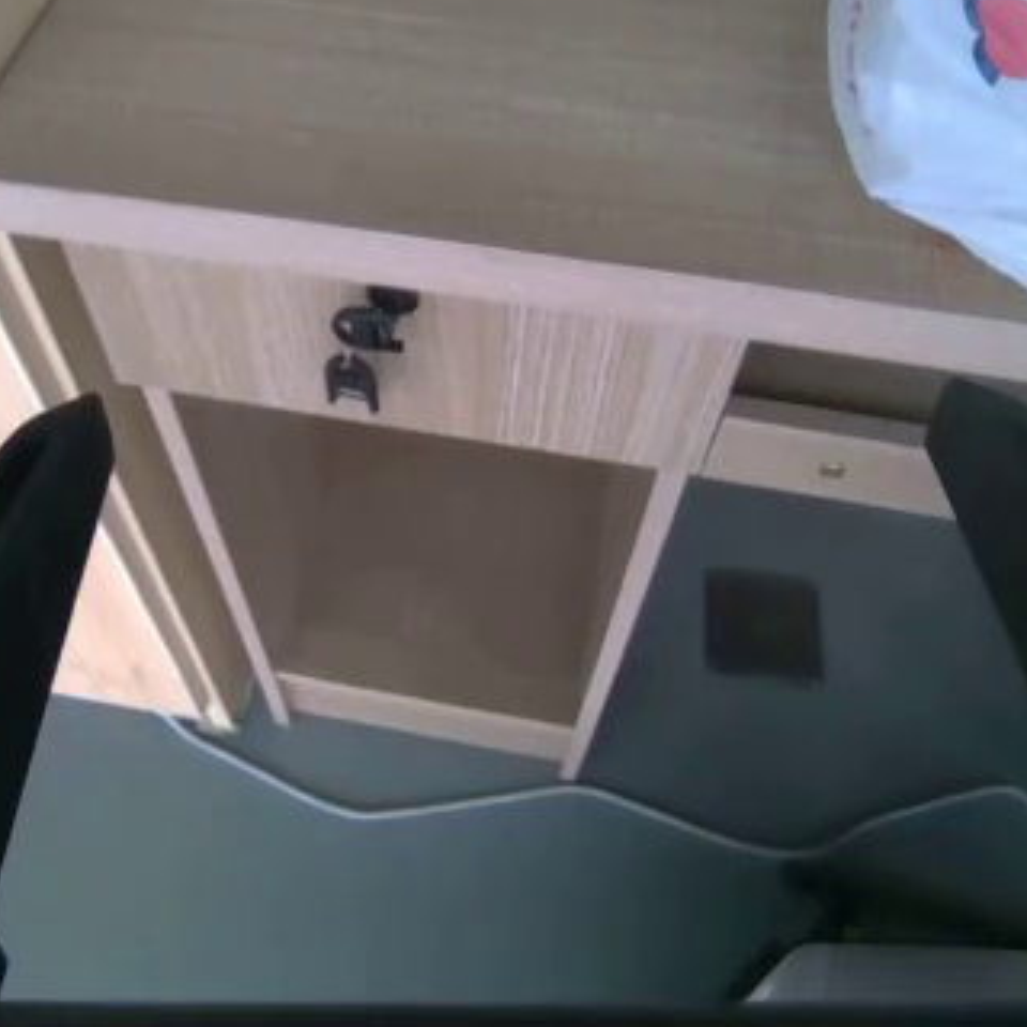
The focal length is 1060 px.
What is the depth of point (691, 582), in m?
1.13
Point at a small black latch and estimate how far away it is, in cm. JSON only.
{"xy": [348, 373], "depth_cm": 46.7}
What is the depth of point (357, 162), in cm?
42.1
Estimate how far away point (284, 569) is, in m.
0.90
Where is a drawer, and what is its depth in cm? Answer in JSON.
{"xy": [515, 373], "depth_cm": 47.8}
